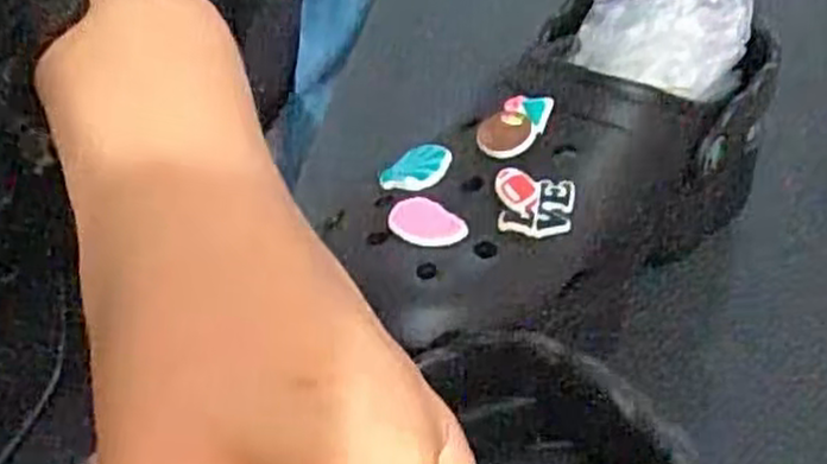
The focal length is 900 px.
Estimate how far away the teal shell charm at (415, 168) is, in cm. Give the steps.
Opposite edges: (379, 181), (452, 159)
Real size ≈ 2.8 cm
Size in the image = sqrt((452 - 379)^2 + (181 - 159)^2) = 76 px
Depth = focal length * real size / size in the image = 900 * 2.8 / 76 = 33.2 cm
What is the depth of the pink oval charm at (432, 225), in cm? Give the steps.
Opposite edges: (392, 205), (464, 239)
Real size ≈ 2.7 cm
Size in the image = sqrt((464 - 392)^2 + (239 - 205)^2) = 80 px
Depth = focal length * real size / size in the image = 900 * 2.7 / 80 = 30.4 cm
